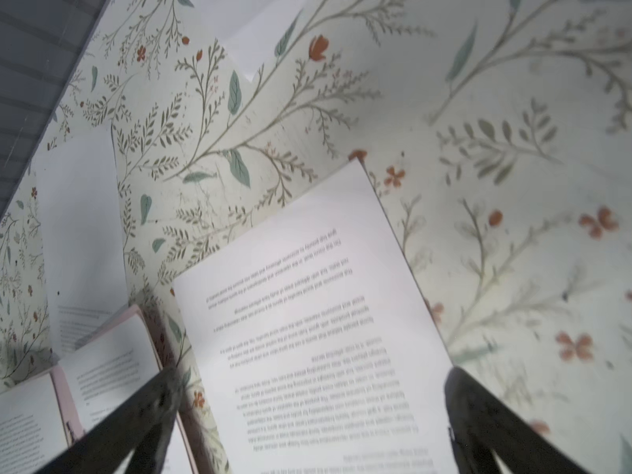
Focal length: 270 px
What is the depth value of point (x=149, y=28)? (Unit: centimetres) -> 25.2 cm from the camera.
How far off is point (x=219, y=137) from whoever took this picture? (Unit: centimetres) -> I'd say 21.9 cm.
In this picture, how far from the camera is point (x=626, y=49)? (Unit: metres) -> The depth is 0.112 m.
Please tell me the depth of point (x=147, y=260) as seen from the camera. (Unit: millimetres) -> Close to 274 mm.
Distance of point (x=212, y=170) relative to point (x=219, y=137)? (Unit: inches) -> 1.0 in
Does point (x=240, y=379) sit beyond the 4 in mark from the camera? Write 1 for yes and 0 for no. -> 1
